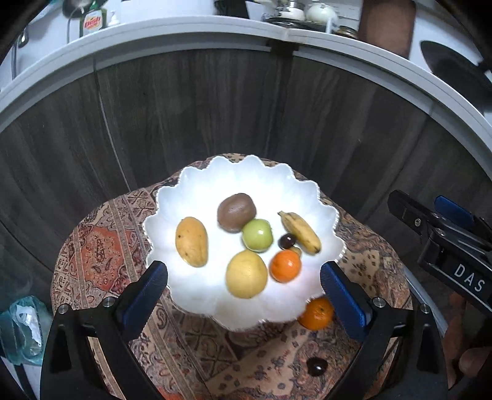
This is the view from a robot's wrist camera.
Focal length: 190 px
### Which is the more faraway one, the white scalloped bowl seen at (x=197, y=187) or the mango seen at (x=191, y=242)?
the white scalloped bowl

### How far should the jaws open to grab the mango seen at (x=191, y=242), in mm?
48 millimetres

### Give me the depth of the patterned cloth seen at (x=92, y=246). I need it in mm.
258 millimetres

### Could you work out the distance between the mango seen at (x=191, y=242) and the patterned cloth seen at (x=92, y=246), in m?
0.205 metres

